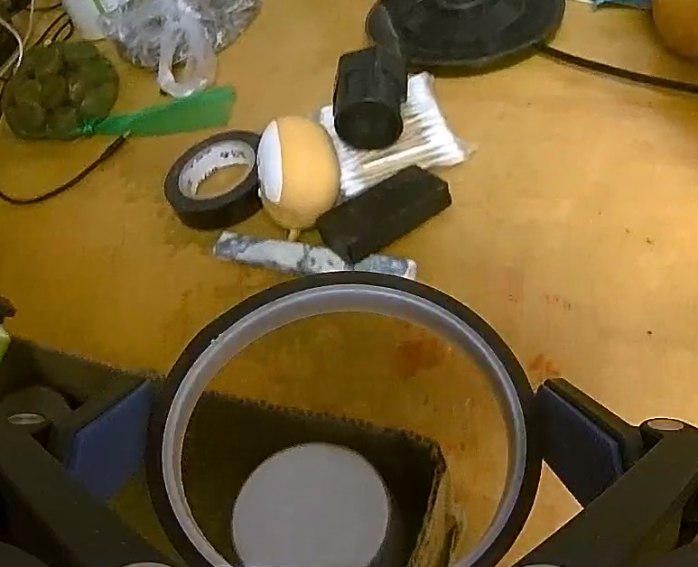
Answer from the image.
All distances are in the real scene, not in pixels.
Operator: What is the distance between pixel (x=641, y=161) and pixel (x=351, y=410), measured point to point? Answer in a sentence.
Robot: From pixel (x=641, y=161) to pixel (x=351, y=410) it is 8.3 in.
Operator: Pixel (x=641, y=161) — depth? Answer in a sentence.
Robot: Looking through the camera, pixel (x=641, y=161) is about 13.9 in away.
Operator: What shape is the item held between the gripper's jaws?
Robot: A round ring
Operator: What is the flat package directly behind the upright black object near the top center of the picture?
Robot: A pack of cotton swabs
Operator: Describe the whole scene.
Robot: A gripper holds a large ring, dark on the outside and pale on the inside, above a yellowish-brown tabletop. Small items are grouped together on the table, including a roll of tape, cotton swabs and some black objects. A dark open box sits below the gripper, and cables and bags lie near the far edge.
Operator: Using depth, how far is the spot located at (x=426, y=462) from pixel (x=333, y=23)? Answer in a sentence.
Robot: Between the spot located at (x=426, y=462) and pixel (x=333, y=23), the distance is 16.8 in.
